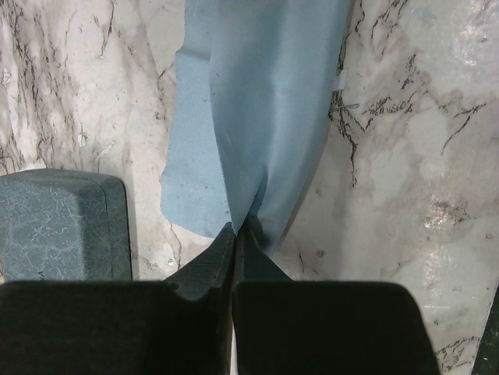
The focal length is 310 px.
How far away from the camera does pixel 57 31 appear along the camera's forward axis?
16.9 centimetres

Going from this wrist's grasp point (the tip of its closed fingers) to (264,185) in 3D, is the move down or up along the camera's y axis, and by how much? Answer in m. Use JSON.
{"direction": "up", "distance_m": 0.021}

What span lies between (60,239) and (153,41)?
10.9 cm

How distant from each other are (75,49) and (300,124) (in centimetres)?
13.4

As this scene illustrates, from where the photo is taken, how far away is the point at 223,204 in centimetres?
15.3

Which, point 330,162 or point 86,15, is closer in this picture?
point 330,162

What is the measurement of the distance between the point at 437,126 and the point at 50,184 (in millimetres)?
177

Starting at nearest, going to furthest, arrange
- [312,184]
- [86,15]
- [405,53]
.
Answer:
1. [405,53]
2. [312,184]
3. [86,15]

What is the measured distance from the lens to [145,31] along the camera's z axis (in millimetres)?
150

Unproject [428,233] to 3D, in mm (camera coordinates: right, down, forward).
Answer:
(73, 17, 125)

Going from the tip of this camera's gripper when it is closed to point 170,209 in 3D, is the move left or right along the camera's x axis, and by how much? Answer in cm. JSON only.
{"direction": "left", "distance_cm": 3.7}

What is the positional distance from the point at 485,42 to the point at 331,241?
0.308 ft

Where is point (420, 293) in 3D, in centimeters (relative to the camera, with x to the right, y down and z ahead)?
(7.3, 4.5, 13.2)

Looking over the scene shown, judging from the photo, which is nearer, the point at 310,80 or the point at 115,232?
the point at 310,80

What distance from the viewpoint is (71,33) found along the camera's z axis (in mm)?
166

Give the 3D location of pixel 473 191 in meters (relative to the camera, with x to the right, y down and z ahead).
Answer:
(0.085, 0.000, 0.117)

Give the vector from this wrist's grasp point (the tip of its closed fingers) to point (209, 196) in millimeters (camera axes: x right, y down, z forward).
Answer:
(-15, -16, 5)

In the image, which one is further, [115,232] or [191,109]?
[115,232]

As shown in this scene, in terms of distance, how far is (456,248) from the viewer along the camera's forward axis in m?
0.123

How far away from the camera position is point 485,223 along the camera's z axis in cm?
11.7

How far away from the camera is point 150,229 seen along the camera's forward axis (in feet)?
0.575

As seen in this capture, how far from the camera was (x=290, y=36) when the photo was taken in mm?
122

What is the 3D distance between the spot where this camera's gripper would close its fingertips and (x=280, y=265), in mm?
28

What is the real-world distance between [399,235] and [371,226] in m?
0.012

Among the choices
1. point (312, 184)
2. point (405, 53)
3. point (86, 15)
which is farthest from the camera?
point (86, 15)

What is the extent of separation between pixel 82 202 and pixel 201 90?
0.079 metres

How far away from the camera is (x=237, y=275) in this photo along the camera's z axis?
0.284 feet
